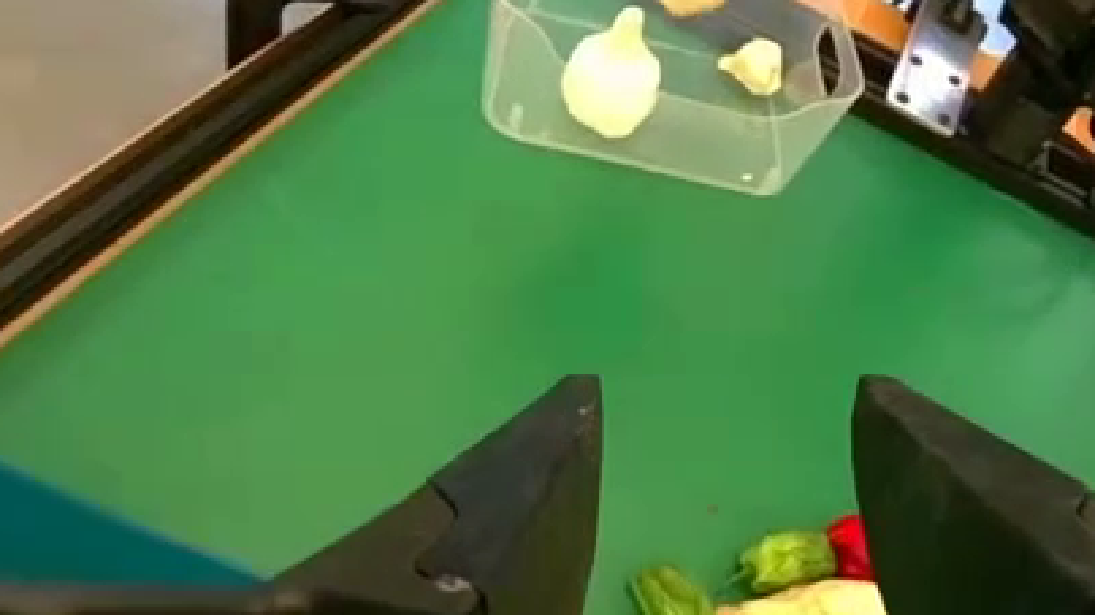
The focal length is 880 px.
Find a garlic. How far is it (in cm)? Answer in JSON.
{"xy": [608, 82], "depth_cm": 46.5}
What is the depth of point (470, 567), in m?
0.061
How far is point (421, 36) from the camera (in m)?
0.514
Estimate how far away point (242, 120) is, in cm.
41.2
